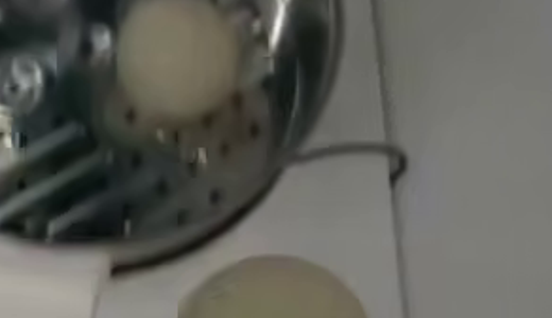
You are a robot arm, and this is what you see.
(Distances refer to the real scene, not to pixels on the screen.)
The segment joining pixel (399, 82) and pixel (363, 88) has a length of 4.1 centimetres.
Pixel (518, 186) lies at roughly 64.7 centimetres from the camera.
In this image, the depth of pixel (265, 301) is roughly 22.9 centimetres.
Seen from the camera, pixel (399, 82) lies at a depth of 65.0 centimetres.
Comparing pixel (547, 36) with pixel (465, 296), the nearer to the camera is pixel (465, 296).
